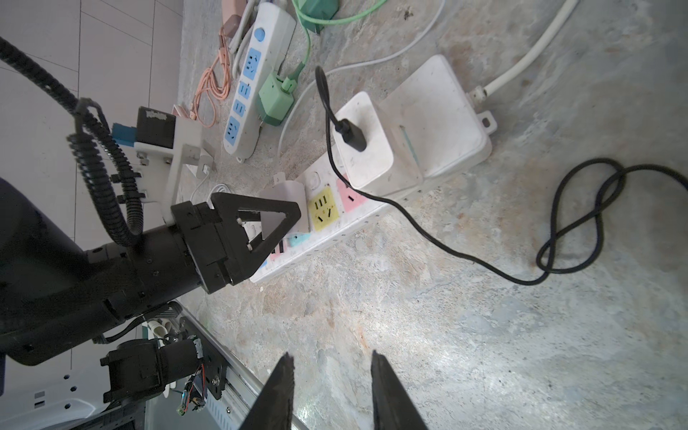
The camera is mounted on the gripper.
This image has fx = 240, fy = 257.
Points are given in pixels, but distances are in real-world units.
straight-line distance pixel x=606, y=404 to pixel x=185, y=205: 31 cm
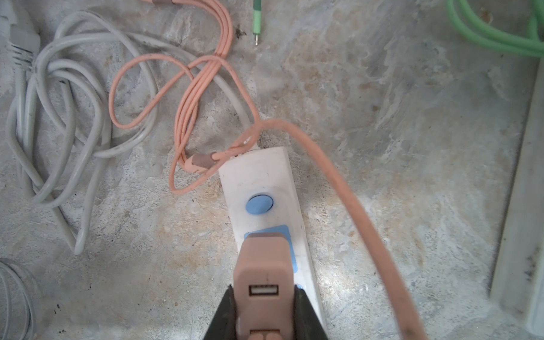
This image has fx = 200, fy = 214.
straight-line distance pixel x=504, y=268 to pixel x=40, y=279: 44 cm
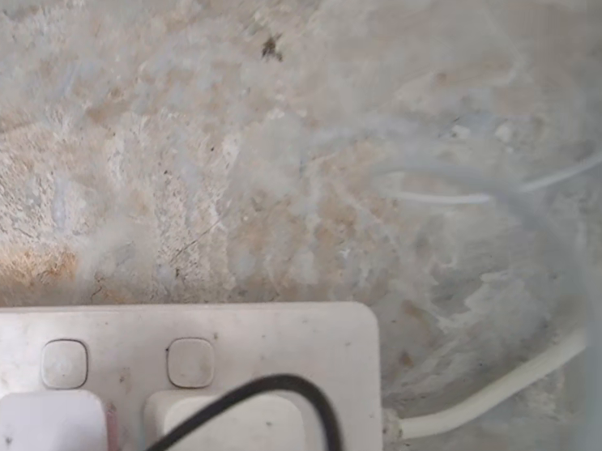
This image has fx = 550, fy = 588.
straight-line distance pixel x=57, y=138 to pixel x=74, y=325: 8 cm
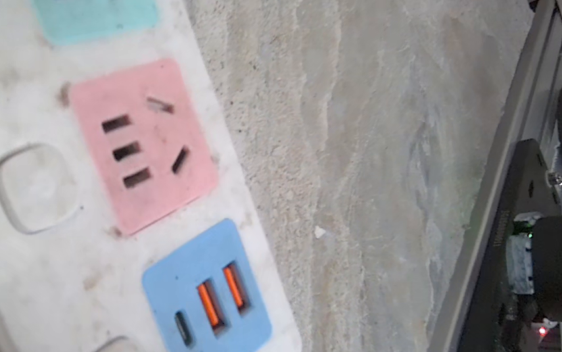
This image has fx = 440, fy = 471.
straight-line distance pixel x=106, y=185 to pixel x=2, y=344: 4 cm
